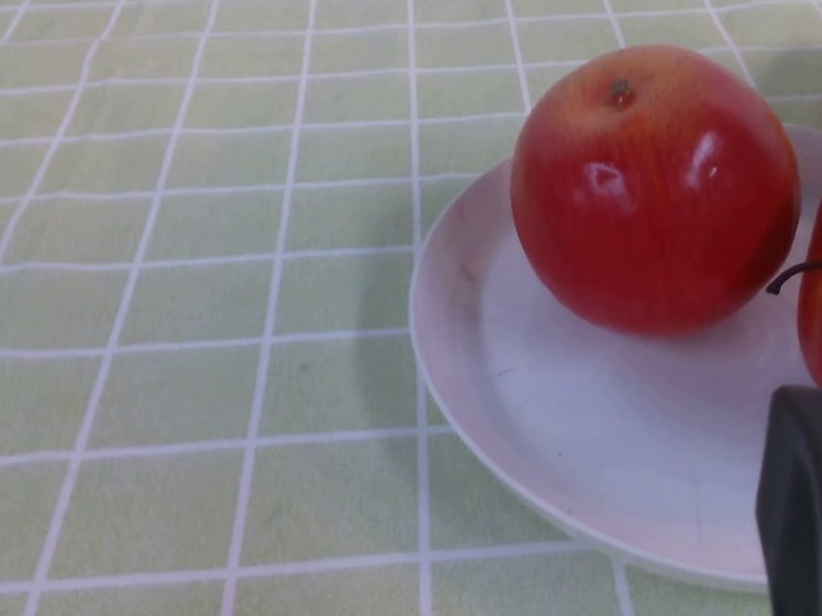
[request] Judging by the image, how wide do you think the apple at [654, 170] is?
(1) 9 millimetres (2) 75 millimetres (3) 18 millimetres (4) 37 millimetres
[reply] 2
